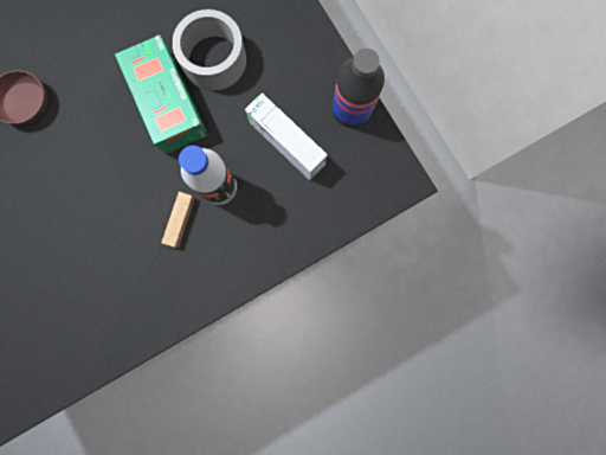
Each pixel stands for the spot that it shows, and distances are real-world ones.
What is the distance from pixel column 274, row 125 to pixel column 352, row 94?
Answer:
113 mm
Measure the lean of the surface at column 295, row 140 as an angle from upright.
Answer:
90°
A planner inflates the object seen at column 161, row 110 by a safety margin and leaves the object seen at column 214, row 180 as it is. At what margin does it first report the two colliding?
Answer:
53 mm
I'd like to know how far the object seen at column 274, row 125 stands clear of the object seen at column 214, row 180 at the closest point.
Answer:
74 mm
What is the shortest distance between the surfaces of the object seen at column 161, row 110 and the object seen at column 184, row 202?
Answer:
65 mm
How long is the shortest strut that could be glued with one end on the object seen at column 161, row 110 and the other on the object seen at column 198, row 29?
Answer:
7 mm
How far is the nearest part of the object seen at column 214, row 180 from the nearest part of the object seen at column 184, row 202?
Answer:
12 mm
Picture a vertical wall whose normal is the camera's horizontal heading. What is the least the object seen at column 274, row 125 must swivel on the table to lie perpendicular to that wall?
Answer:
47°
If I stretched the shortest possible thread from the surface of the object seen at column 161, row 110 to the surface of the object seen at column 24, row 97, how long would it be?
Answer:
118 mm
